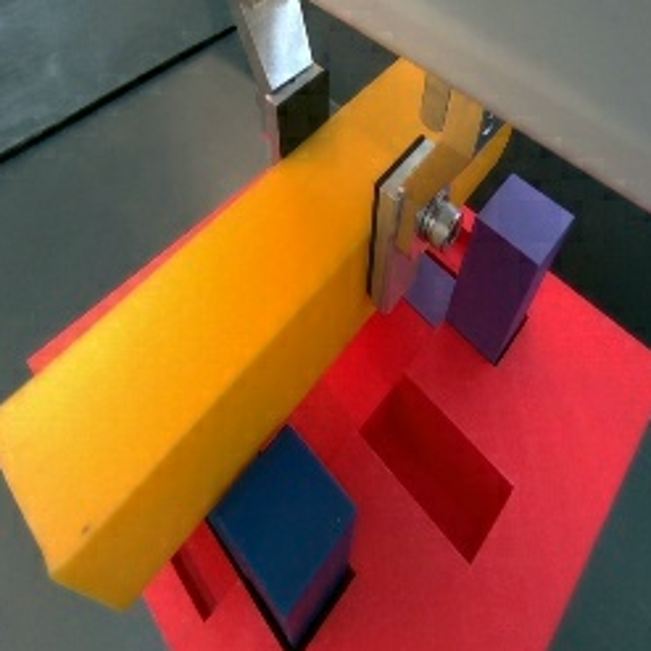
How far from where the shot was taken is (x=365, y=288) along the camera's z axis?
5.30 inches

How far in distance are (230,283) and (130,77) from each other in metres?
0.38

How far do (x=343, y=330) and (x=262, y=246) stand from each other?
37 millimetres

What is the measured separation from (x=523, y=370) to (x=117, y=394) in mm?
183

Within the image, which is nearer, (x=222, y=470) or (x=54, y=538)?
(x=54, y=538)

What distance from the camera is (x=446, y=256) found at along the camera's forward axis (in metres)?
0.25

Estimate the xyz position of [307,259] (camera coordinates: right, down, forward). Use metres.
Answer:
(-0.005, -0.014, 0.114)

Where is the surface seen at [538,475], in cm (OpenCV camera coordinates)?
(9.4, 4.9, 18.0)

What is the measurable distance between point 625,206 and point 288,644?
25.7 centimetres

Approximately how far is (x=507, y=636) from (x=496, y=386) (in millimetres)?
82

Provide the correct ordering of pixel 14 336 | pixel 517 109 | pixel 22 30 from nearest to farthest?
pixel 517 109 < pixel 14 336 < pixel 22 30

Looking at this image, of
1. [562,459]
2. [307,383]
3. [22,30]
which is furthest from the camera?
[22,30]

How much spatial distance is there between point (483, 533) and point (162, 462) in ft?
0.53

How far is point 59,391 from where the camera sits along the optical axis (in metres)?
0.09

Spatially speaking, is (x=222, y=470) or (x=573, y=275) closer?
(x=222, y=470)

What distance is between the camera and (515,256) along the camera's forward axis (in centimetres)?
16.8

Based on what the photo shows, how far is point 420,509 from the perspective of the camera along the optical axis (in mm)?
172

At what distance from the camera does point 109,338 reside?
0.10 metres

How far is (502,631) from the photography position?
152 mm

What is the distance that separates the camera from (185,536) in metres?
0.11

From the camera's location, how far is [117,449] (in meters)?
0.09

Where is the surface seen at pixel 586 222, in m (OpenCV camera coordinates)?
(0.168, -0.050, 0.264)

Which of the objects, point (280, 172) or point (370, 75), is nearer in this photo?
point (280, 172)
